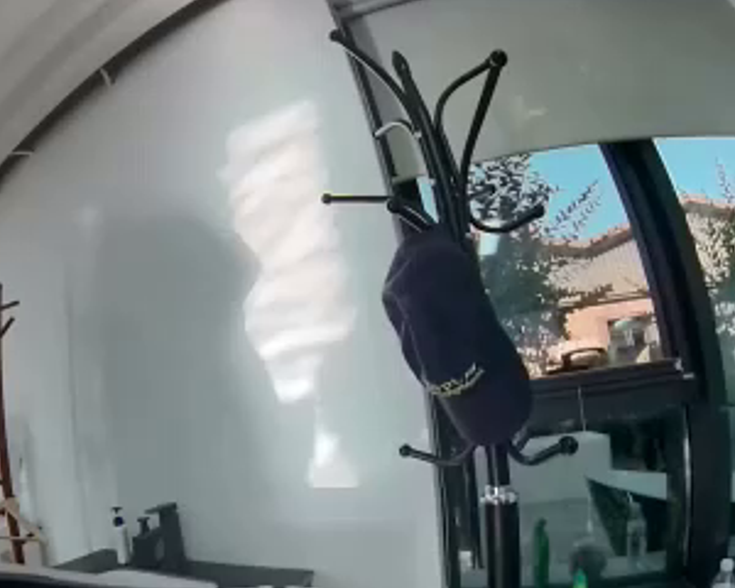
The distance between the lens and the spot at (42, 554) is 31 inches.
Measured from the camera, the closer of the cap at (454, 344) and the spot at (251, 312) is the cap at (454, 344).
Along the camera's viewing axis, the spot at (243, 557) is 28 inches out.
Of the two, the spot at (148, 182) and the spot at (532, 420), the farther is the spot at (148, 182).
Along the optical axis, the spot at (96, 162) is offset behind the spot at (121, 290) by 8 inches.
